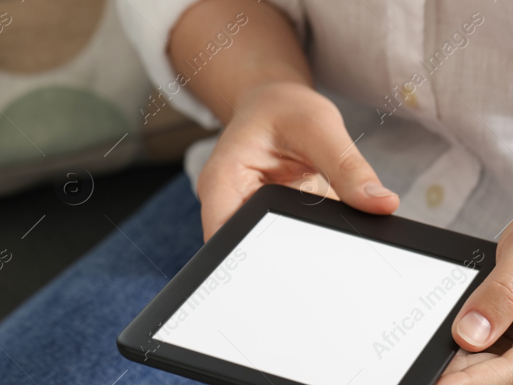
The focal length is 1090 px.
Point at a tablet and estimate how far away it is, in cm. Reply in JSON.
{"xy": [316, 308], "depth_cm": 46.3}
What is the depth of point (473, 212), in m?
0.563
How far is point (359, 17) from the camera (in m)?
0.557
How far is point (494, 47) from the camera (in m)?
0.529
